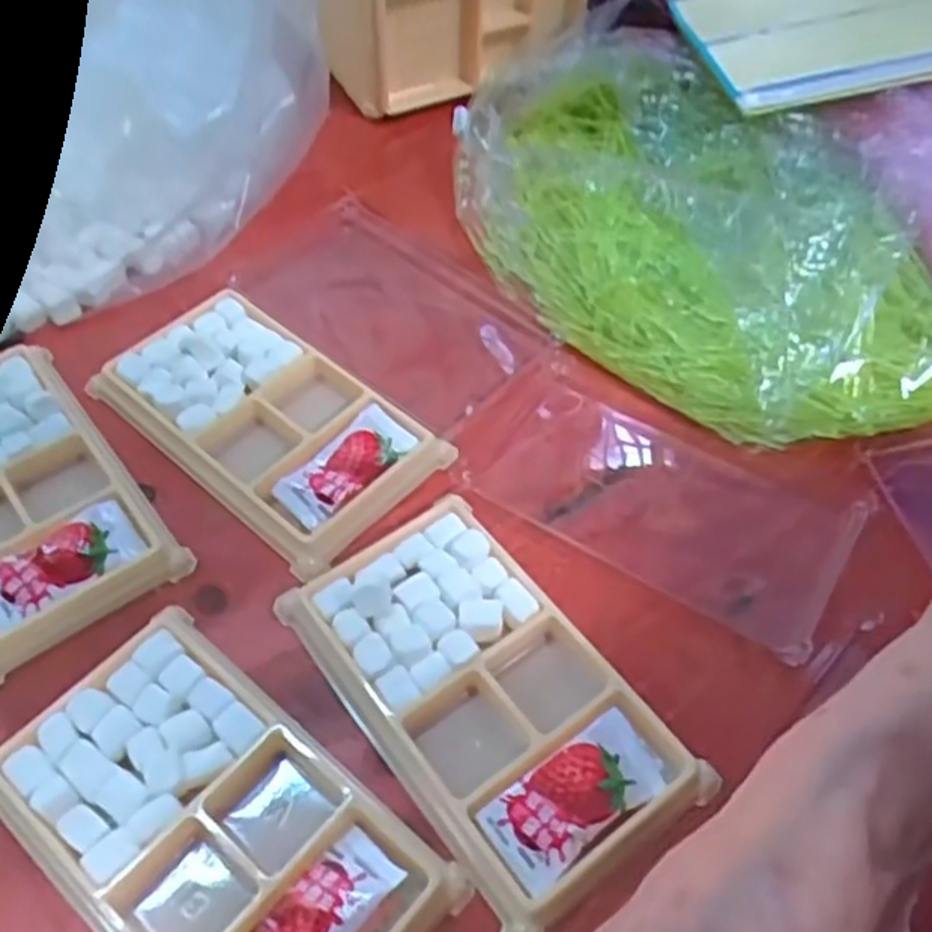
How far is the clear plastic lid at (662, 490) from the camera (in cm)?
34.4
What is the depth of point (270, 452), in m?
0.348
